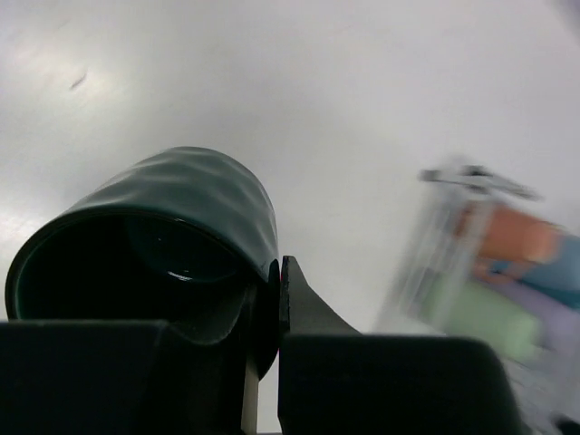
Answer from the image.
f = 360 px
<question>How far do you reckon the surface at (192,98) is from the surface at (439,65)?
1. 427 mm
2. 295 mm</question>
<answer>2</answer>
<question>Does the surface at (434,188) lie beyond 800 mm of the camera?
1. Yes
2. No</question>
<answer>2</answer>
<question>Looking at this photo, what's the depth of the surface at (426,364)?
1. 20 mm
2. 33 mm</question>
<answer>2</answer>
